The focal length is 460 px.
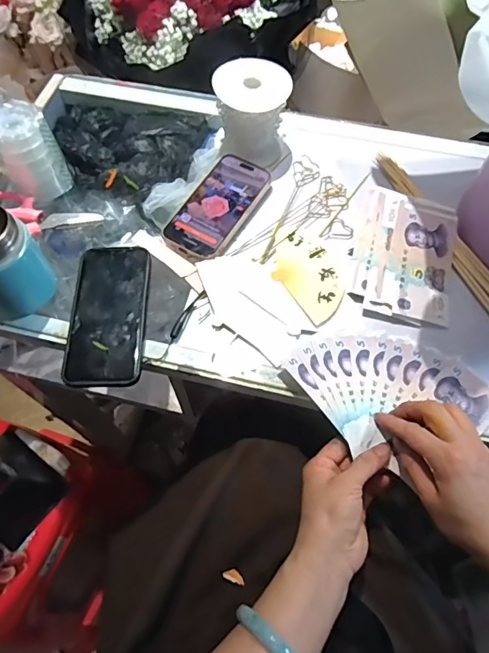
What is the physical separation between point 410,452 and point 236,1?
33.12 inches

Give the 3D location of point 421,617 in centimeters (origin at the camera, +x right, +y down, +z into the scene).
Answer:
(16.3, 26.8, 42.4)

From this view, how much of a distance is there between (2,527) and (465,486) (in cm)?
64.0

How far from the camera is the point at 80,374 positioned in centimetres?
43.8

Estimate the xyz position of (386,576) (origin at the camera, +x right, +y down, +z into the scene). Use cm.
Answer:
(13.2, 23.2, 42.7)

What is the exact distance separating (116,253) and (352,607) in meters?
0.41

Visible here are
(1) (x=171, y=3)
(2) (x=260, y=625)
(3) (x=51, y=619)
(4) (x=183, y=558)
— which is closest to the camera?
(2) (x=260, y=625)

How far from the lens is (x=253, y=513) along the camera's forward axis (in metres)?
0.49

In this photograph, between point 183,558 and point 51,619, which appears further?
point 51,619

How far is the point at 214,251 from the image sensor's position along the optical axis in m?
0.51

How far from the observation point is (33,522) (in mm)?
703

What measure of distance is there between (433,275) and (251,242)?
203 millimetres

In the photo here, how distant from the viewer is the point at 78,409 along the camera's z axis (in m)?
1.05

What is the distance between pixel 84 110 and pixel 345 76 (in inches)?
28.00

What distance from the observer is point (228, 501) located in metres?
0.50

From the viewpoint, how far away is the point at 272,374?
1.492 feet

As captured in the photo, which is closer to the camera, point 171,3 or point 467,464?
point 467,464

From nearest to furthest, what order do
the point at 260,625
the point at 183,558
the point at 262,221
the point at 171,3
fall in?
the point at 260,625
the point at 183,558
the point at 262,221
the point at 171,3

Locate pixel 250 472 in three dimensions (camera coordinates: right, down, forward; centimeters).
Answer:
(0.6, 15.9, 49.7)

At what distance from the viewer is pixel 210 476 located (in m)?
0.52

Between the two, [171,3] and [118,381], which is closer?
[118,381]

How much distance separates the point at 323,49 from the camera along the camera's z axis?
4.002ft

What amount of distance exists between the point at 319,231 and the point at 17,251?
319 millimetres
